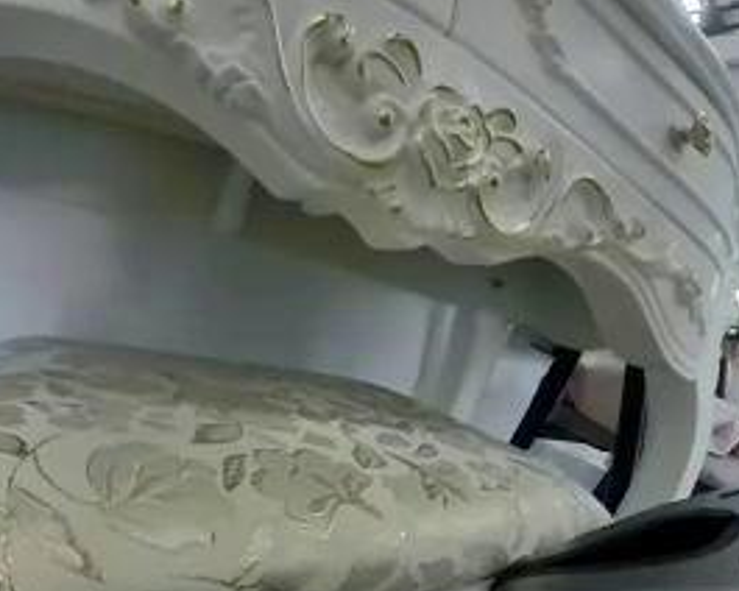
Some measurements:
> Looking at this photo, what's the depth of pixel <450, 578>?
About 12.6 centimeters
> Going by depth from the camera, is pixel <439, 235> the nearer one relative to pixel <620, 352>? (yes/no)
Yes
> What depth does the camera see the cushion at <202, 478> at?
About 10.4 centimeters
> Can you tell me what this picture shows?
It shows an ornate white piece of furniture with carved, gold-trimmed decoration, and a padded seat with a floral pattern in front of it.
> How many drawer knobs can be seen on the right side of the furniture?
Just one.
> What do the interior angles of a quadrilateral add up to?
They add up to 360 degrees.
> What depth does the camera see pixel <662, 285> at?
About 27.5 centimeters
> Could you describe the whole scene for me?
A tilted view looks across a shiny, pale floral-patterned padded seat toward a white table with a scalloped, carved lower edge. The carving includes a rose and scrolls picked out in gold. A dark object pokes in at the lower right corner, and blurry things are visible in the background on the right.
